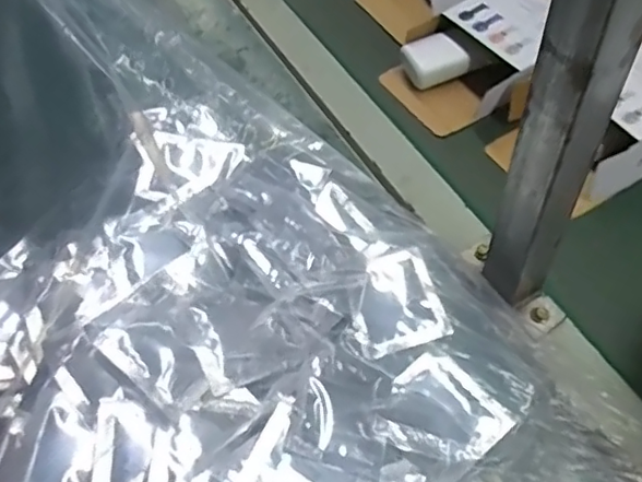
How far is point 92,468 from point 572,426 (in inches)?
10.52

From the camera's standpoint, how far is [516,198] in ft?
1.15

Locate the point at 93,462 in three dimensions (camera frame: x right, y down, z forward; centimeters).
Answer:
(-11.3, 11.0, 33.5)

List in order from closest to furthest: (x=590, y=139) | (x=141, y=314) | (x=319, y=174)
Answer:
1. (x=590, y=139)
2. (x=141, y=314)
3. (x=319, y=174)

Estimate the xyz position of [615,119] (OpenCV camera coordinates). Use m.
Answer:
(0.224, -0.092, 0.460)

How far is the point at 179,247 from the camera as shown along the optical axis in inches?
16.62

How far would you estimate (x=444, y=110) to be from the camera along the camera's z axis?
54.8 cm

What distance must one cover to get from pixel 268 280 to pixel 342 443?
0.359 feet

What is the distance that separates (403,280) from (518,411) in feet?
0.38

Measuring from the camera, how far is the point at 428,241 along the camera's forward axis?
41.5 cm

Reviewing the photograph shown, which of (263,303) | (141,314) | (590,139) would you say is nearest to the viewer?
(590,139)

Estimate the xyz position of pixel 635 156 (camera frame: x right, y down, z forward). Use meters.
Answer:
(0.240, -0.064, 0.459)

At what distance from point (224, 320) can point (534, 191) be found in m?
0.19

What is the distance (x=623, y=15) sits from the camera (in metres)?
0.24

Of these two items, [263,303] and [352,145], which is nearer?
[263,303]

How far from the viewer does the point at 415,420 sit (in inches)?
15.31

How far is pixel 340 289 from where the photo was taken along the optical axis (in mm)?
431

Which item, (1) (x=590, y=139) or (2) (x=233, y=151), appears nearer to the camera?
(1) (x=590, y=139)

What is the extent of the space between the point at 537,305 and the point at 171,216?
255 mm

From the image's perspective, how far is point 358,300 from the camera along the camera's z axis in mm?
433

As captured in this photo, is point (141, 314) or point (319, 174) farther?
point (319, 174)

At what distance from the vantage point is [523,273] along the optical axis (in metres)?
0.39

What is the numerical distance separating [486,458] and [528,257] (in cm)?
12.0
